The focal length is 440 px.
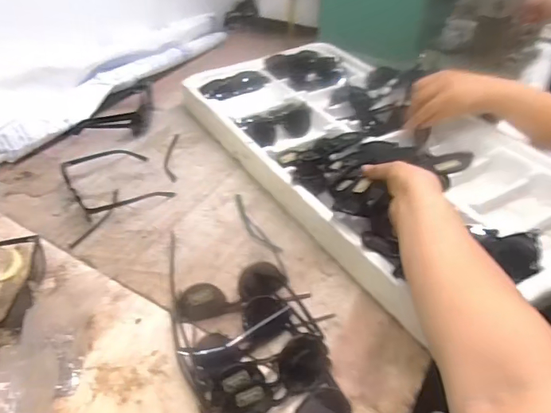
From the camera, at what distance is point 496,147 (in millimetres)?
753

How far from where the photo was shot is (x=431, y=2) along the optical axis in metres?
0.970

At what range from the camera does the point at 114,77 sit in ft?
3.044

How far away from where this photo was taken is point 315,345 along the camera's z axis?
468 millimetres

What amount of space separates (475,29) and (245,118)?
0.532 meters

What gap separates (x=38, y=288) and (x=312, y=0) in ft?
3.058

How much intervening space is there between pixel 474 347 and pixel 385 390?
0.199m

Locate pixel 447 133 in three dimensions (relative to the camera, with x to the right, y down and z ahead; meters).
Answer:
(0.296, -0.124, 0.819)

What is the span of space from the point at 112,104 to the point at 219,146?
254 mm

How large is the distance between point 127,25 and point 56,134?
15.97 inches

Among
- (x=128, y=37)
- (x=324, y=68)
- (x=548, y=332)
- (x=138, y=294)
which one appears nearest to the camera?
(x=548, y=332)

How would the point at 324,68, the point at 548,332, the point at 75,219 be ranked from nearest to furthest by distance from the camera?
the point at 548,332 < the point at 75,219 < the point at 324,68

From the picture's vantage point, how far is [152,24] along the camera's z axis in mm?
1104

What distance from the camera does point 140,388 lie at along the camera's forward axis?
45.7 cm

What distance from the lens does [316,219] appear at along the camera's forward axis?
617mm

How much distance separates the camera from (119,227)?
0.656m

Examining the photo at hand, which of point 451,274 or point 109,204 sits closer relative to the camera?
point 451,274

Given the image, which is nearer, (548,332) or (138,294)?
(548,332)

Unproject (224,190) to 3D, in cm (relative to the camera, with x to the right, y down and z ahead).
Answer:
(-8.4, -2.4, 71.8)

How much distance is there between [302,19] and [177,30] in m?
0.318

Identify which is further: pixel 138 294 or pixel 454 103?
pixel 454 103

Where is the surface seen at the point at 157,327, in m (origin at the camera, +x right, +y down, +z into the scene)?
(-0.143, 0.146, 0.513)

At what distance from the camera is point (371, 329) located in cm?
52.9
